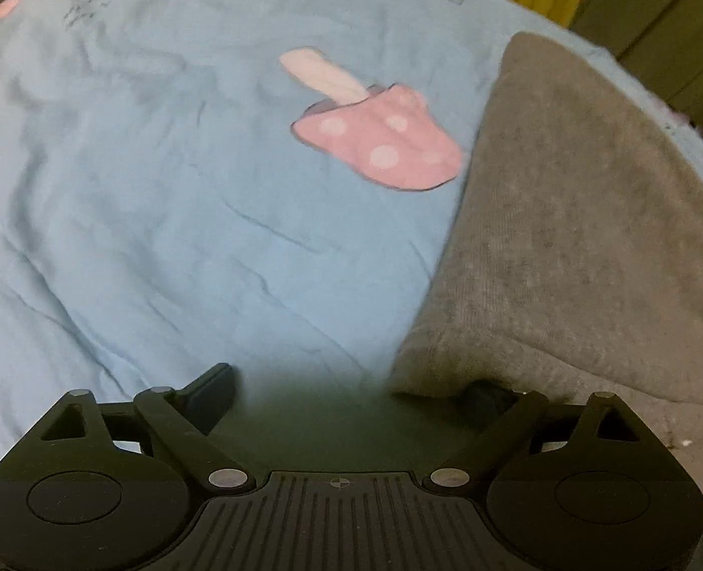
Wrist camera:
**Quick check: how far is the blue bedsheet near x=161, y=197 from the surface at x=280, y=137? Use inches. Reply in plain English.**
I get 3.2 in.

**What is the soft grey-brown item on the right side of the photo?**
It looks like a folded piece of cloth, possibly a garment.

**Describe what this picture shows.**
A black two-fingered gripper is held over a light blue sheet with a pink spotted mushroom print, next to a grey-brown piece of folded fabric.

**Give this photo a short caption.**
Gripper beside folded cloth on mushroom-print sheet

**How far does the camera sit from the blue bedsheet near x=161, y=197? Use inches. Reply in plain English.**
The camera is 7.5 in from the blue bedsheet near x=161, y=197.

